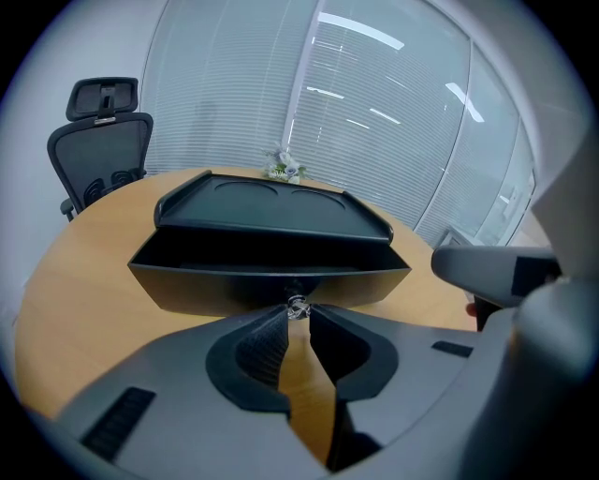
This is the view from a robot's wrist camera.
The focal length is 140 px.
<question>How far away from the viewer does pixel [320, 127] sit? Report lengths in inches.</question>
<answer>22.4 inches.</answer>
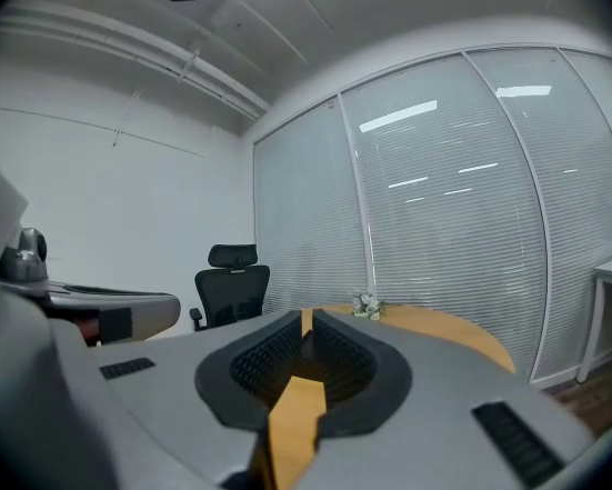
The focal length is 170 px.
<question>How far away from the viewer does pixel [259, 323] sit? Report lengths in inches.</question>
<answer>3.3 inches.</answer>
